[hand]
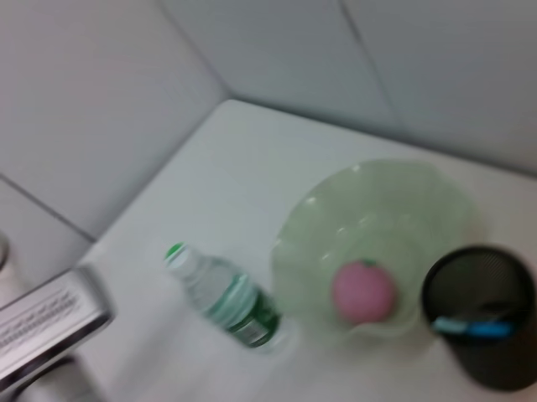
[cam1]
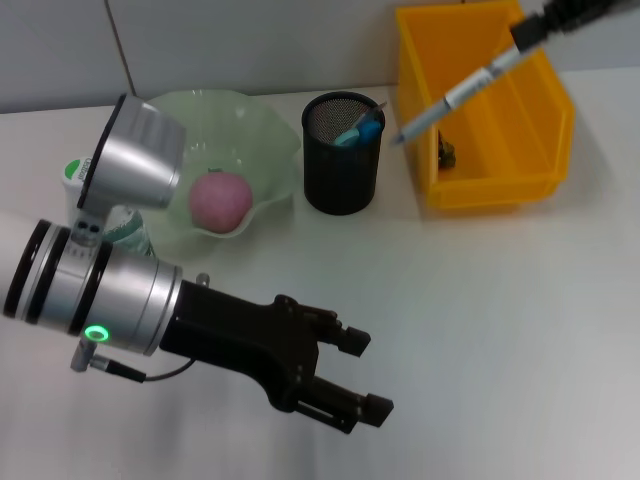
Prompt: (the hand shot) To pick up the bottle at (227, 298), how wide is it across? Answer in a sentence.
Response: I'd put it at 5.8 cm.

